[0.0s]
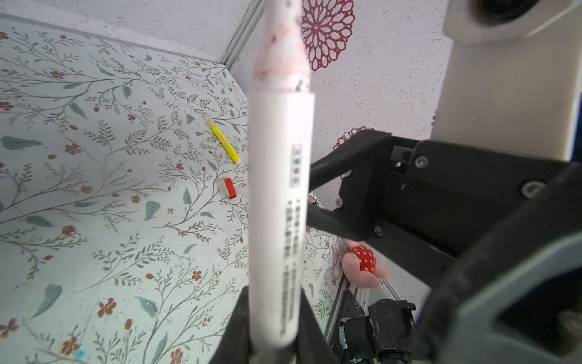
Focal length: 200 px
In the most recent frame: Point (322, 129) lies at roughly 0.647 m from the camera.
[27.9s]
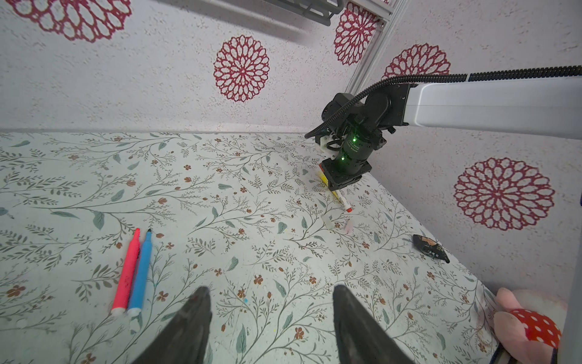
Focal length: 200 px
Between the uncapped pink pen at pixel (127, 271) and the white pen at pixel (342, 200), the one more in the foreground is the uncapped pink pen.
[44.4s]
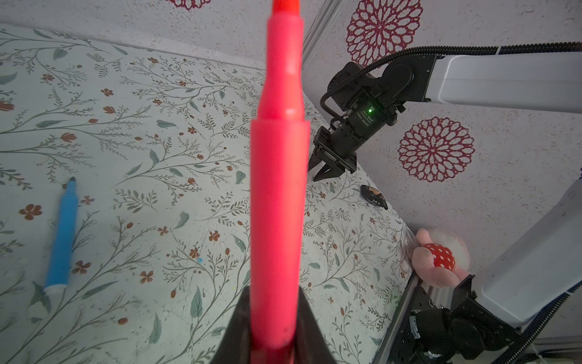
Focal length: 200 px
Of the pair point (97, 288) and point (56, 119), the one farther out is point (56, 119).
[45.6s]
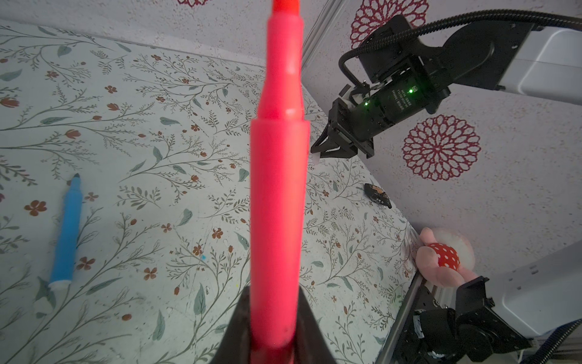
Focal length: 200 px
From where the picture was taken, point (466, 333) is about 0.310 m away.
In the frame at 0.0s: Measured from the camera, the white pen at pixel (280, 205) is 0.050 m away.
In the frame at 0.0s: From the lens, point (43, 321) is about 0.192 m away.
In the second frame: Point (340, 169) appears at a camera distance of 0.452 m.
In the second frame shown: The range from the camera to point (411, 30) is 0.630 m.
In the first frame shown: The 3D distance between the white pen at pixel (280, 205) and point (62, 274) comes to 0.293 m.
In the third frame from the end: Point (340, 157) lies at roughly 0.439 m from the camera.
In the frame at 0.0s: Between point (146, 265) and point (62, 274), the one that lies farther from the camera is point (146, 265).
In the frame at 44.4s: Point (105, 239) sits 0.238 m from the camera.
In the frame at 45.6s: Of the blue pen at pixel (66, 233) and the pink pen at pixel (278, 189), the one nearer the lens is the pink pen.
